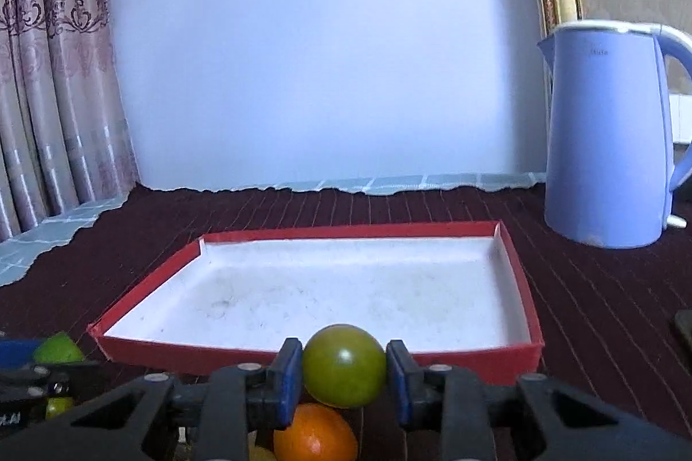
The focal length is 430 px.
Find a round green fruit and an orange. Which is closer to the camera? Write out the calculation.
Round green fruit: at (343, 362), depth ~ 12.8 cm
Orange: at (318, 437), depth ~ 18.5 cm
Comparison: 12.8 < 18.5
Answer: round green fruit
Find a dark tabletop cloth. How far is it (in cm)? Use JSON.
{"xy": [604, 306], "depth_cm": 29.4}
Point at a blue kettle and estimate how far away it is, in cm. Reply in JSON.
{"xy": [610, 174], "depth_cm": 36.9}
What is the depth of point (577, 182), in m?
0.40
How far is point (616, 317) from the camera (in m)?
0.28
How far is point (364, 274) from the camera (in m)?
0.40
